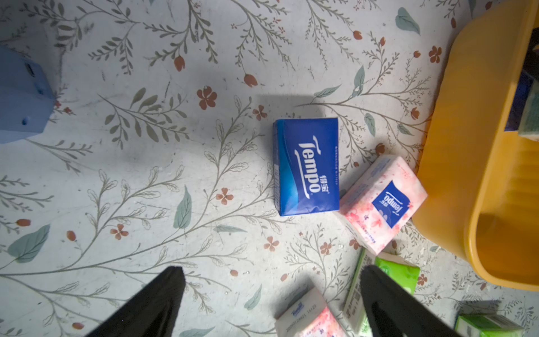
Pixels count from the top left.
Are my finger tips less than 8 inches off from the dark blue packet at x=306, y=166?
Yes
